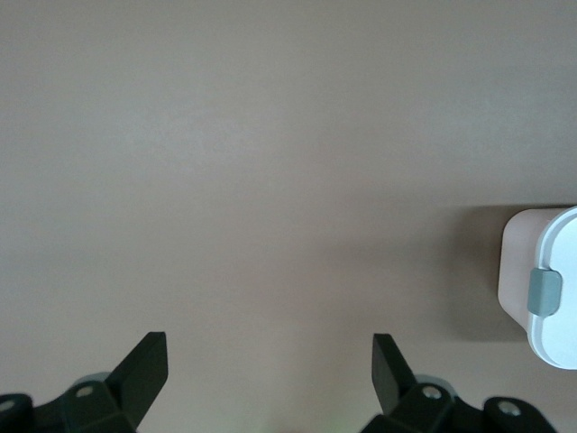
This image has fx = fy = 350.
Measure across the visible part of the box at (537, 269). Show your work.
True span ≈ 21.6 cm
Opposite edges: (537, 209), (537, 354)
Span in pixels = 354 - 209 = 145 px
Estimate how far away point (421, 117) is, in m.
0.591
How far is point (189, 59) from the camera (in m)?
0.587
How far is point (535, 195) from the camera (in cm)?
60.6
